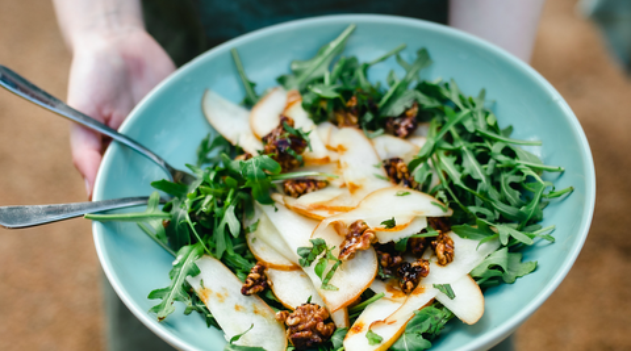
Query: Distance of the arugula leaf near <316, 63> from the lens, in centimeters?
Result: 41.9 centimeters from the camera.
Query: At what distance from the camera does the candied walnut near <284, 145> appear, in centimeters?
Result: Close to 36.9 centimeters.
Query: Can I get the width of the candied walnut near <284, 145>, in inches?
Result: About 1.0 inches across.
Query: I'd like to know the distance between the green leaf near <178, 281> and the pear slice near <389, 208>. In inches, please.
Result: Roughly 4.8 inches in a straight line.
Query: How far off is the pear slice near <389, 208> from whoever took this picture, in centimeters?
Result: It's 33.9 centimeters away.
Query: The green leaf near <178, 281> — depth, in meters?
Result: I'd say 0.332 meters.
